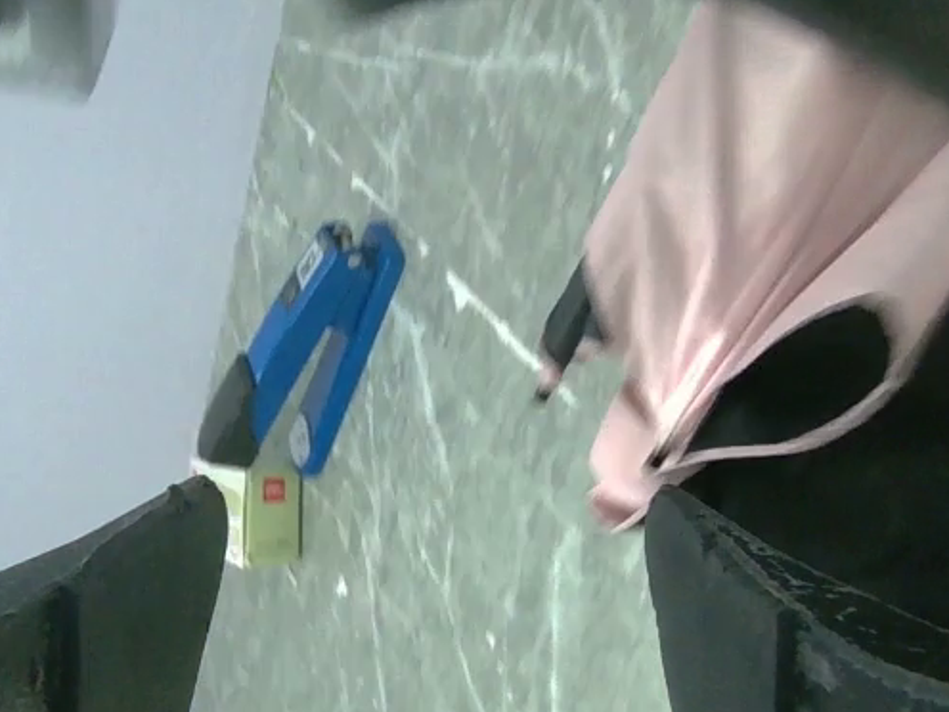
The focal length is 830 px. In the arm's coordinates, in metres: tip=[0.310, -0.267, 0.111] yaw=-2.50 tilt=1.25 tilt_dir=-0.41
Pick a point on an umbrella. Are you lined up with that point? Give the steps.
Umbrella: pixel (884, 221)
Spot straight below the gripper: (784, 490)
Gap right in the image ≈ 0.056 m
Gap up in the image ≈ 0.046 m
Image right, in the arm's axes = (cos(yaw), sin(yaw)) = (cos(-2.50), sin(-2.50)) = (-0.801, -0.598)
Image up, in the arm's axes = (-sin(yaw), cos(yaw)) = (0.598, -0.801)
Move = gap right × image right + gap up × image up = 0.056 × (-0.801, -0.598) + 0.046 × (0.598, -0.801) = (-0.017, -0.070) m
New position = tip + move = (0.310, -0.267) + (-0.017, -0.070) = (0.293, -0.337) m
Length of the move = √((-0.017)² + (-0.070)²) = 0.072 m
Lined up (within 0.02 m)? 0.072 ≥ 0.02, so no
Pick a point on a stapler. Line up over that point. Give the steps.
Stapler: pixel (312, 343)
Spot straight below the gripper: (784, 490)
Gap right in the image ≈ -0.235 m
Gap up in the image ≈ 0.062 m
Image right, in the arm's axes = (cos(yaw), sin(yaw)) = (cos(-2.50), sin(-2.50)) = (-0.801, -0.598)
Image up, in the arm's axes = (-sin(yaw), cos(yaw)) = (0.598, -0.801)
Move = gap right × image right + gap up × image up = -0.235 × (-0.801, -0.598) + 0.062 × (0.598, -0.801) = (0.225, 0.091) m
New position = tip + move = (0.310, -0.267) + (0.225, 0.091) = (0.535, -0.176) m
Length of the move = √(0.225² + 0.091²) = 0.243 m
Lined up before moving (within 0.02 m)? 0.243 ≥ 0.02, so no
